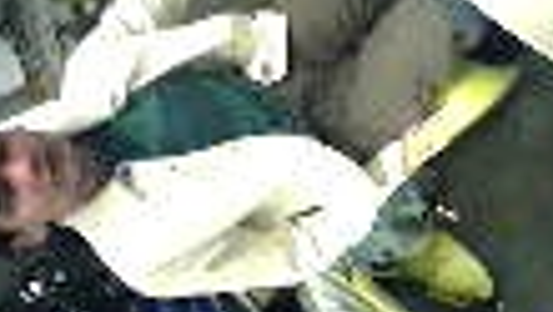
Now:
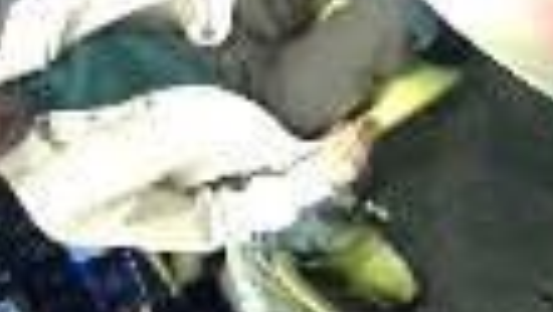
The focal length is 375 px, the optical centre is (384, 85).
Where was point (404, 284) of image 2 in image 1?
[481, 283]
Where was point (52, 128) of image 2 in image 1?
[131, 177]
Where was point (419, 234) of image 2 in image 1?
[491, 232]
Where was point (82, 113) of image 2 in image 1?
[159, 163]
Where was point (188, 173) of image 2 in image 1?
[271, 211]
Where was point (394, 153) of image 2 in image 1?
[460, 158]
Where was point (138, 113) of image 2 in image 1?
[214, 160]
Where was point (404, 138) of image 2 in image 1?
[469, 142]
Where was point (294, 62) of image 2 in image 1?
[348, 80]
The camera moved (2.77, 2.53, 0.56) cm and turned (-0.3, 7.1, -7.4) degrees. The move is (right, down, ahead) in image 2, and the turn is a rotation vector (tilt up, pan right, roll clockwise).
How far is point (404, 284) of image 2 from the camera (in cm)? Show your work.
Same point in image 1: (481, 283)
Lens distortion: too large to triangulate
Estimated depth ≈ 147.0 cm
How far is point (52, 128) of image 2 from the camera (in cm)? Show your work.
Same point in image 1: (131, 177)
Lens distortion: too large to triangulate
Estimated depth ≈ 43.4 cm
